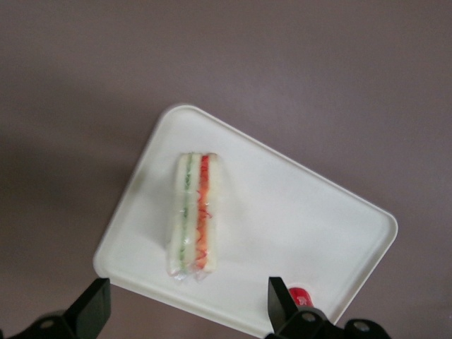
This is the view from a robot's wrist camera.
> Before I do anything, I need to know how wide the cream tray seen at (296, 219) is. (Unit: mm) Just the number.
269
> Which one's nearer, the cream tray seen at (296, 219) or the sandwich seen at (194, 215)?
sandwich
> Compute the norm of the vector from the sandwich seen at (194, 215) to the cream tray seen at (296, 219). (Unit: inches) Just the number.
6.4
